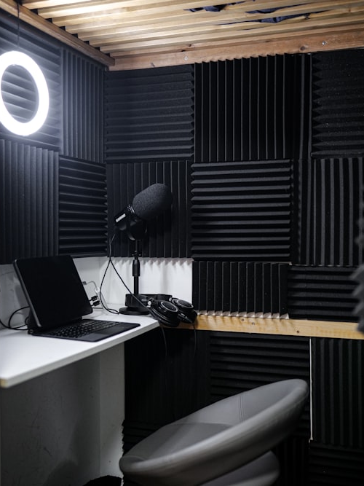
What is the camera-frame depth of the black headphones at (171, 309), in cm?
246.7
